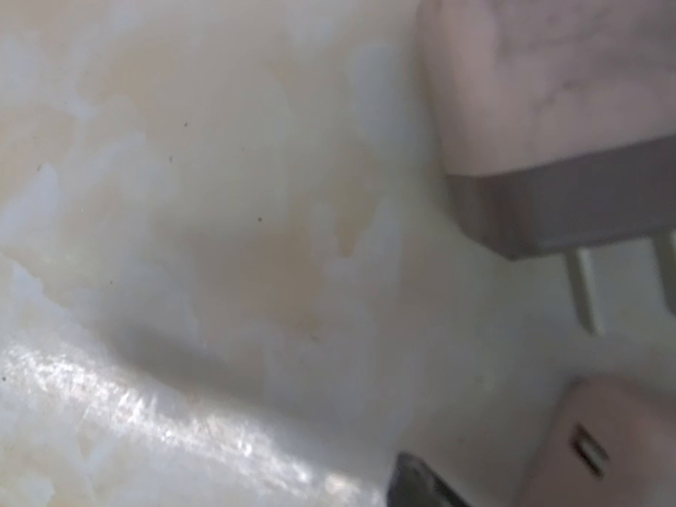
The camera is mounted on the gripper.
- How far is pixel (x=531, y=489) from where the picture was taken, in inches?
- Approximately 4.6 inches.
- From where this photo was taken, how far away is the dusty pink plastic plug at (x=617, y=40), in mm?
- Roughly 83 millimeters.
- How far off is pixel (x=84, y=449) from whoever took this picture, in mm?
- The camera is 119 millimeters from pixel (x=84, y=449).
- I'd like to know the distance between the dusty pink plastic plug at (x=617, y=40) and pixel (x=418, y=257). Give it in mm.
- About 47 millimeters apart.
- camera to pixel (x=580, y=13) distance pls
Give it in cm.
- Approximately 8.2 centimeters.
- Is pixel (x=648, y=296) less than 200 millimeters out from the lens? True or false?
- true
